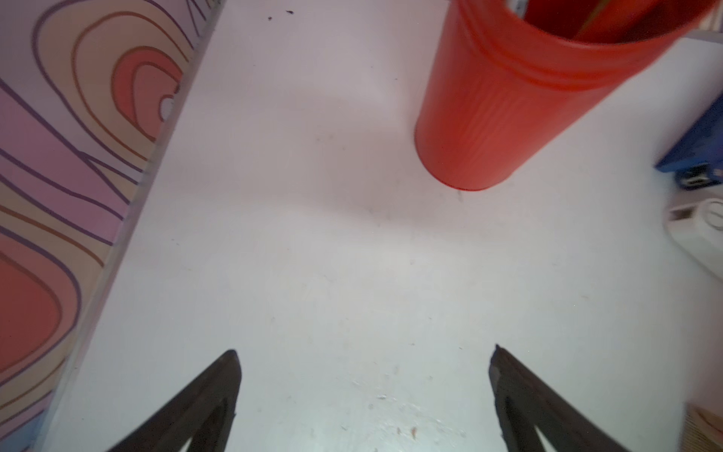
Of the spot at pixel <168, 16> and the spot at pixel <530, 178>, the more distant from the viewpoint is the spot at pixel <168, 16>.
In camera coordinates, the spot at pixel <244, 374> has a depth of 22.1 cm.
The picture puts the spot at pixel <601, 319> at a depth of 21.3 cm.
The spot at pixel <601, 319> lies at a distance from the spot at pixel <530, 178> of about 12.7 cm.
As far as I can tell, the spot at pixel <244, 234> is 24.5 cm from the camera.
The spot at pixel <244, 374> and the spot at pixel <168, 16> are 38.6 cm apart.
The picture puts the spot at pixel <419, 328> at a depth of 22.1 cm.
